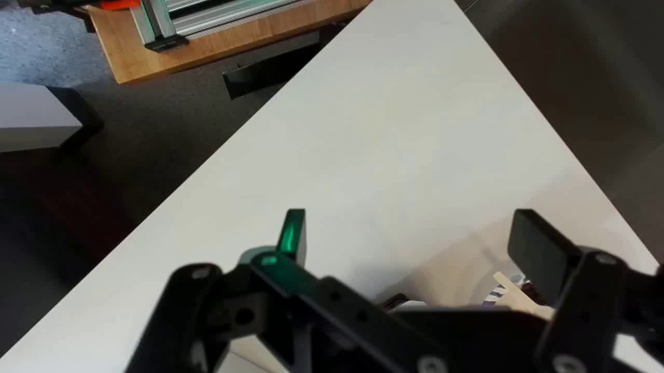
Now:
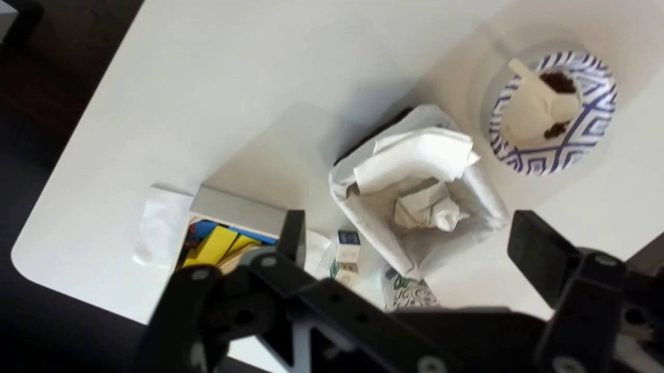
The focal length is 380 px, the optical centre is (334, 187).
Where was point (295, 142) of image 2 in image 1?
hidden
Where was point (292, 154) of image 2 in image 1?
hidden
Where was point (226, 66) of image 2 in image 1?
[246, 233]
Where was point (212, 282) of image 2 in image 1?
on the gripper
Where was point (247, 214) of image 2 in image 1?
out of view
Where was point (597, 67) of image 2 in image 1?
hidden
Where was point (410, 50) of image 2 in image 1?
[408, 245]
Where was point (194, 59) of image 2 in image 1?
[221, 224]
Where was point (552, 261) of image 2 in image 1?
on the gripper
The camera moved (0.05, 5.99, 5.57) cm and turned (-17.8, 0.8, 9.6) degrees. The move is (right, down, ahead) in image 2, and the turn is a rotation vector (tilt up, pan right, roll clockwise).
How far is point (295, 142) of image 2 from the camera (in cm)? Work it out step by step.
In image 1: hidden, so can't triangulate
Depth by eye ≈ 45.9 cm
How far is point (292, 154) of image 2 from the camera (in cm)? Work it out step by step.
In image 1: hidden, so can't triangulate
Depth by eye ≈ 46.6 cm
